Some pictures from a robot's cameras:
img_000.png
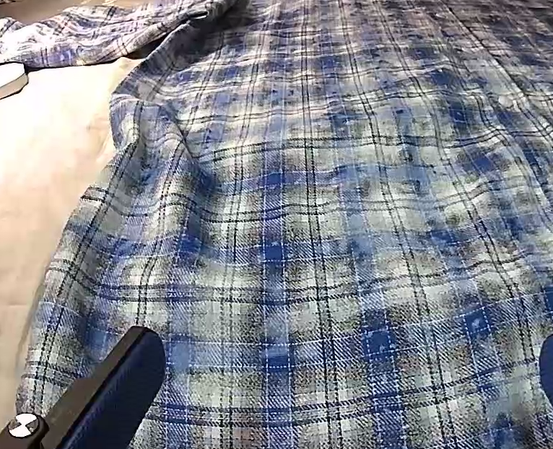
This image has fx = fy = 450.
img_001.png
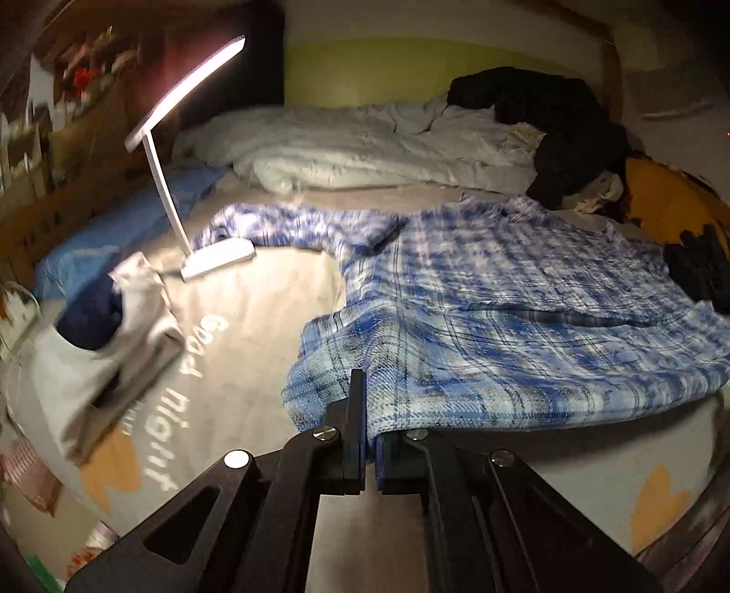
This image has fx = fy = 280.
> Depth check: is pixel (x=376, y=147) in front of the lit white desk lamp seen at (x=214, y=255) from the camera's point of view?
Nope
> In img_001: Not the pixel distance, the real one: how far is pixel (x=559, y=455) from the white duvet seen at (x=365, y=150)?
It's about 84.9 cm.
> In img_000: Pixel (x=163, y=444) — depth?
It's 15.9 cm away.
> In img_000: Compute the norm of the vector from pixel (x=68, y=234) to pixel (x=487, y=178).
That's roughly 22.7 cm.
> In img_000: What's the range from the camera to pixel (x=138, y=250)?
Around 22.5 cm.
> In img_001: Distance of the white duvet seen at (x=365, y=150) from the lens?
Maybe 75.6 cm.
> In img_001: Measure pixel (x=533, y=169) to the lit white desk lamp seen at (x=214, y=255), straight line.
Around 87.0 cm.
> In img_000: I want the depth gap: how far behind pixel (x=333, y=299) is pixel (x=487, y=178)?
Looks like 3.0 cm.
